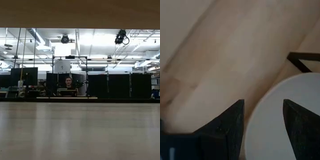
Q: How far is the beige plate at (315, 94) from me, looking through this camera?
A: 24.4 cm from the camera.
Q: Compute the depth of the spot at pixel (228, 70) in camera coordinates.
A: Around 21.0 cm.
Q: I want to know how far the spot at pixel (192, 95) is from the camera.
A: I'd say 20.5 cm.
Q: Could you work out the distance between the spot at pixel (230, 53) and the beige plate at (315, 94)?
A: It's about 16.3 cm.
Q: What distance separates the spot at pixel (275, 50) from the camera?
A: Somewhere near 22.2 cm.
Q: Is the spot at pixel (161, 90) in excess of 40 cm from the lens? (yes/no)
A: no
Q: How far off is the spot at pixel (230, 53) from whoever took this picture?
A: Roughly 20.6 cm.
